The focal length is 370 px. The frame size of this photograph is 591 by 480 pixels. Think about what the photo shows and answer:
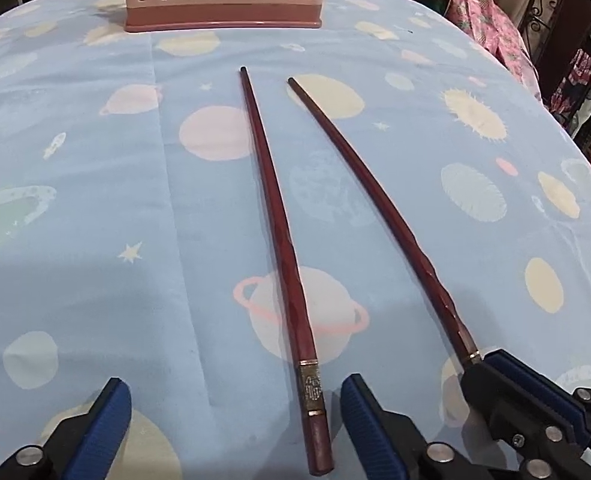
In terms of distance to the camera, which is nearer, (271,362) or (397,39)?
(271,362)

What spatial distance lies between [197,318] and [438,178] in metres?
0.159

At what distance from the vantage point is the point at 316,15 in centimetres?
31.3

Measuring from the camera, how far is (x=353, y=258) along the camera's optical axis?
160 mm

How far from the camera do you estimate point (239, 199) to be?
16.7 centimetres

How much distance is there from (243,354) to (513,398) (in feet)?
0.338

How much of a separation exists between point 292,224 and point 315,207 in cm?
1.6

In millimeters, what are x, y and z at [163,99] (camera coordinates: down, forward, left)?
(-89, 206, 77)

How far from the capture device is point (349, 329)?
0.139 m

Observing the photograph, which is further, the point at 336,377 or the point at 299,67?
the point at 299,67

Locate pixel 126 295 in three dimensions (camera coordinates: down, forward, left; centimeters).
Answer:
(2.0, 13.0, 6.5)

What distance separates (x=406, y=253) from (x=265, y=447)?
0.105m

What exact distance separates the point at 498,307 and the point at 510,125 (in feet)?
0.675

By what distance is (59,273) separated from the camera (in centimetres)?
12.8

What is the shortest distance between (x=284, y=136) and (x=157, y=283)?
0.359 ft

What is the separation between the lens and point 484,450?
0.119 m

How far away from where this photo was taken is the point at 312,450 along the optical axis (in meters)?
0.108

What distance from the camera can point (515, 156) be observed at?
250 millimetres

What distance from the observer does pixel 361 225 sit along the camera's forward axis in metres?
0.172

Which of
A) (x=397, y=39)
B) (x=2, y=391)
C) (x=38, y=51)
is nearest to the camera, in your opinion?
(x=2, y=391)

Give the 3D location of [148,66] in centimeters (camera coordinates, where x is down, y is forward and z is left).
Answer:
(-12.7, 22.8, 9.9)

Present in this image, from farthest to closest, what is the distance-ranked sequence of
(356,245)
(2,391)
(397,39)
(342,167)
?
(397,39) → (342,167) → (356,245) → (2,391)

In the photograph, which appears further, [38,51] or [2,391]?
[38,51]
